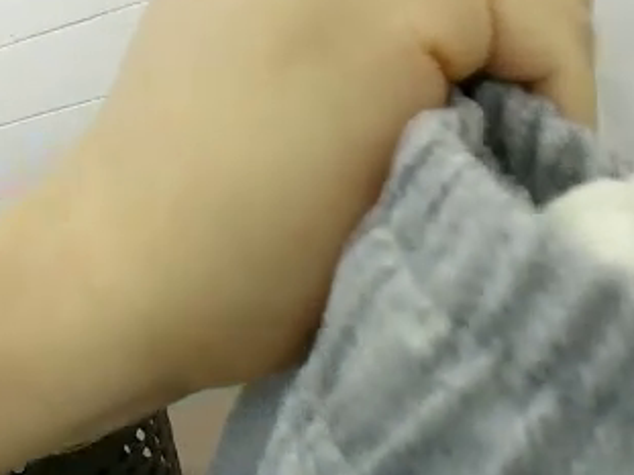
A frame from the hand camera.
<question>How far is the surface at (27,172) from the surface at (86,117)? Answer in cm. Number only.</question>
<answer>22.1</answer>
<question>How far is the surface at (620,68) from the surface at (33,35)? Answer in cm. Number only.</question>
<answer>143.5</answer>
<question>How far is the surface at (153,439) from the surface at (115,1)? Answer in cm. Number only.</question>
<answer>135.3</answer>
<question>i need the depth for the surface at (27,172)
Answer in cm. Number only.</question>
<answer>178.6</answer>
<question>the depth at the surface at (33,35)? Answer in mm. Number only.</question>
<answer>1666</answer>
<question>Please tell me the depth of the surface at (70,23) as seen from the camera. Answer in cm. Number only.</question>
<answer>166.0</answer>
